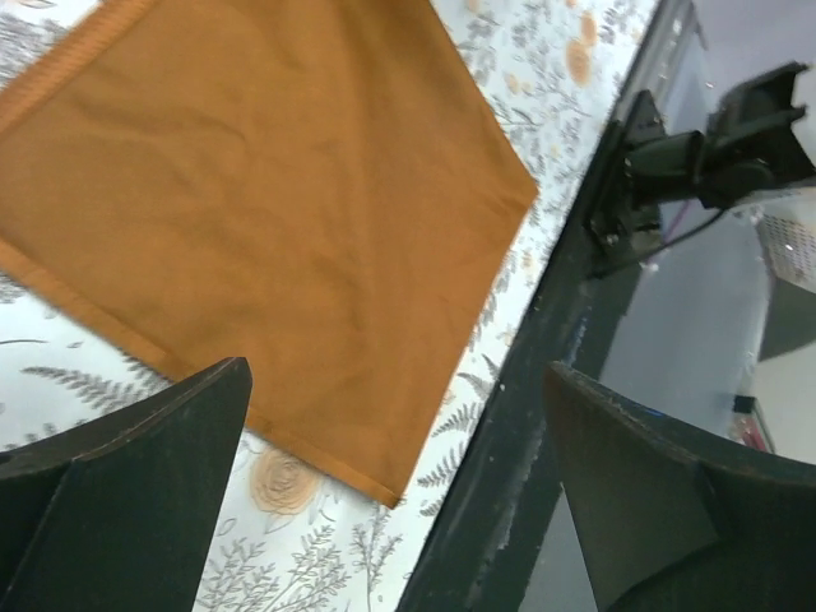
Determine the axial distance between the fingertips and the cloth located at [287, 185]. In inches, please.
approximately 4.6 in
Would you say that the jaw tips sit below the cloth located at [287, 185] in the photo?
yes
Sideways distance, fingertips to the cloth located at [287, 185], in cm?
left: 5.3 cm
